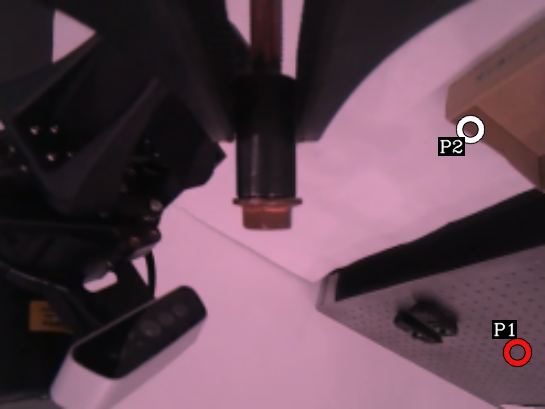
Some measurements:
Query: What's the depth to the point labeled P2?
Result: 0.423 meters
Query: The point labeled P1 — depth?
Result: 0.763 meters
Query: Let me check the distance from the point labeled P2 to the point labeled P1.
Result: 0.529 meters
